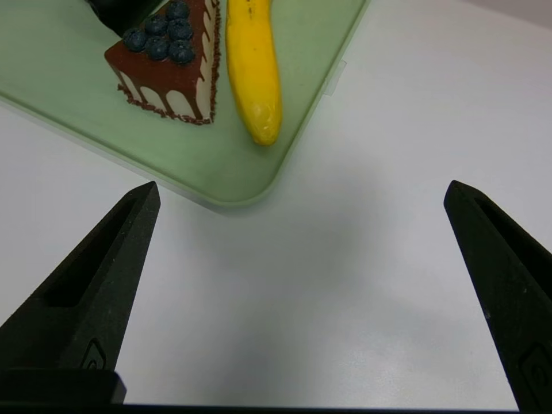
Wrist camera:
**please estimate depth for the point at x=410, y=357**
Its depth is about 22.8 centimeters.

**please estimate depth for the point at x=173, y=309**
Its depth is about 24.2 centimeters.

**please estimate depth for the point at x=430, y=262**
Its depth is about 24.1 centimeters.

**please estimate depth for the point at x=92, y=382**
Its depth is about 5.4 centimeters.

